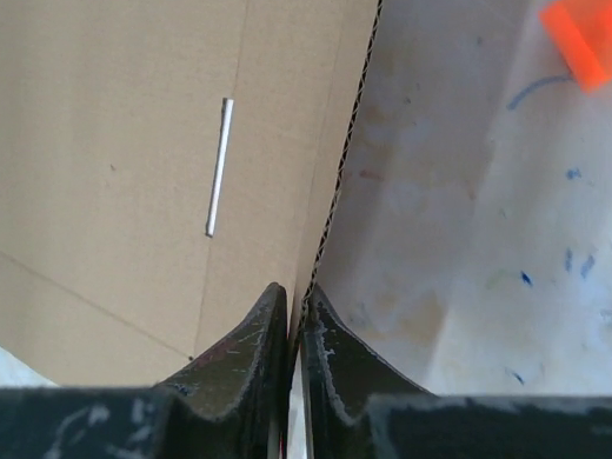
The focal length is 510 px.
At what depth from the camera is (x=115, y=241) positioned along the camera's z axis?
246 millimetres

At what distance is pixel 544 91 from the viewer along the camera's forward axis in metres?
0.150

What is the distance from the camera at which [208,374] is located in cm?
8.1

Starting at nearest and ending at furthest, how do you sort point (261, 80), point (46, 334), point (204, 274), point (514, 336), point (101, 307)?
point (514, 336) < point (261, 80) < point (204, 274) < point (101, 307) < point (46, 334)

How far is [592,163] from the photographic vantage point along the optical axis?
0.482 ft

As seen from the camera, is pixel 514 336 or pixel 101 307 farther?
pixel 101 307

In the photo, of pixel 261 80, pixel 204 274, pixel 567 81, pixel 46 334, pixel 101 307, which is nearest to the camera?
pixel 567 81

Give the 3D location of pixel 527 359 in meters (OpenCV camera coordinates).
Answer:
(0.073, 0.043, 0.166)

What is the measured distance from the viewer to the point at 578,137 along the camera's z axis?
0.148m

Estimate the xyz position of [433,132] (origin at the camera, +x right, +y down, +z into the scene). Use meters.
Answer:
(0.042, -0.032, 0.168)

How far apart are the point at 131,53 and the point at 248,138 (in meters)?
0.073

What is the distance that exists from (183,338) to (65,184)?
10.3 centimetres

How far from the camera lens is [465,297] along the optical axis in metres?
0.173

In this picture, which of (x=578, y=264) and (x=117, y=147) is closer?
(x=578, y=264)

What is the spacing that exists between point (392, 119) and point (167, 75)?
0.326 feet

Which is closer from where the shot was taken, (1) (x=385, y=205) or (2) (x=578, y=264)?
(2) (x=578, y=264)

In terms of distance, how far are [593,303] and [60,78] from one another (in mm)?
248

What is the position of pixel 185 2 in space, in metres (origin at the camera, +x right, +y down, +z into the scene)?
(-0.048, -0.091, 0.202)

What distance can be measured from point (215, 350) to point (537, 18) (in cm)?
13.1

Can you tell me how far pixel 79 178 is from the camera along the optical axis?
0.253m

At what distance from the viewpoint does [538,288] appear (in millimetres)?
161

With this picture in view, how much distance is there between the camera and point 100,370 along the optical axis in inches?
10.59

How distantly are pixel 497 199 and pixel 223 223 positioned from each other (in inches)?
4.19
